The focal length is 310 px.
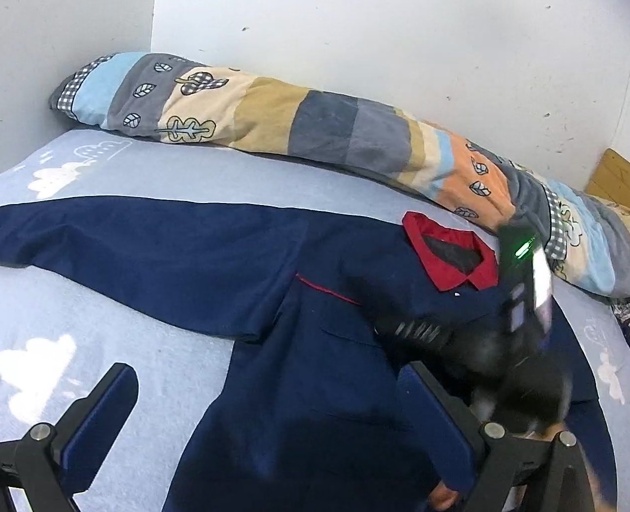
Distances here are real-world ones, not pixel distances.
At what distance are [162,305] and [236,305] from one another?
6.9 cm

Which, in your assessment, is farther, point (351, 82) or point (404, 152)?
point (351, 82)

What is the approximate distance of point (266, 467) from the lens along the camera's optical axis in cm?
17.0

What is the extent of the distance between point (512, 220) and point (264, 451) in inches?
24.03

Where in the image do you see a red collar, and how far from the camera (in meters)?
(448,259), 0.432 meters

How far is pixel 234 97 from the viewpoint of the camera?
52.3 centimetres

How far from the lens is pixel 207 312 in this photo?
0.851ft

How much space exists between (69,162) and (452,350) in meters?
0.647

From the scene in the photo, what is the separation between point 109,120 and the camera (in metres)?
0.507

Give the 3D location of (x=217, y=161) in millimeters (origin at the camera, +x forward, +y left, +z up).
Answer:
(519, 171, 174)

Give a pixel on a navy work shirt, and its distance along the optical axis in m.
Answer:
(293, 449), 0.186 m

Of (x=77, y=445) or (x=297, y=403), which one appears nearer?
(x=77, y=445)

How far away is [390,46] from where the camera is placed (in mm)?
819

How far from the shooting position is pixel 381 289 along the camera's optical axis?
0.345 m

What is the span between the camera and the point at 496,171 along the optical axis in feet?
1.878

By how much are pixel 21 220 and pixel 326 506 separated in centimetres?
46.6

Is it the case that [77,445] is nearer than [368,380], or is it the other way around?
[77,445]

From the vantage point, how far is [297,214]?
42.5 cm

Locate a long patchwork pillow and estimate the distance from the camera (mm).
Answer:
[283, 114], 524 mm

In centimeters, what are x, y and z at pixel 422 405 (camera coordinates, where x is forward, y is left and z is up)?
(8.9, -3.7, -4.8)

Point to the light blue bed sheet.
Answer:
(8,339)
